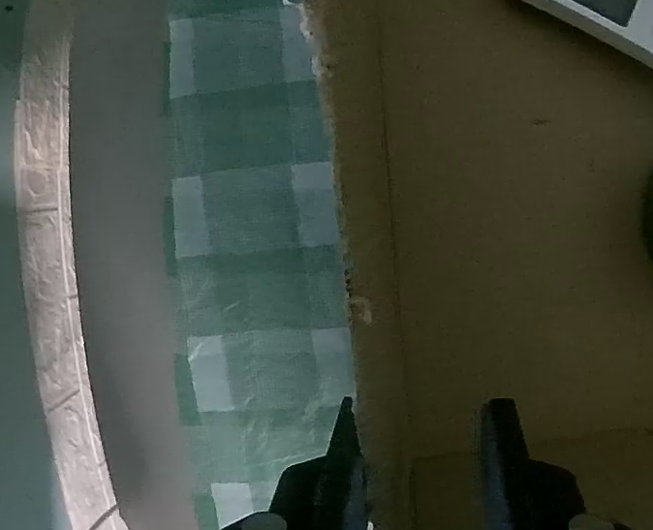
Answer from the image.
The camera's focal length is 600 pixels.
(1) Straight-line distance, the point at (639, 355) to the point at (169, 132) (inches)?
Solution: 7.4 in
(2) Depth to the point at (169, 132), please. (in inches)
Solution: 8.3 in
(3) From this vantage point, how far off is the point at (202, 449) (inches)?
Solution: 8.7 in
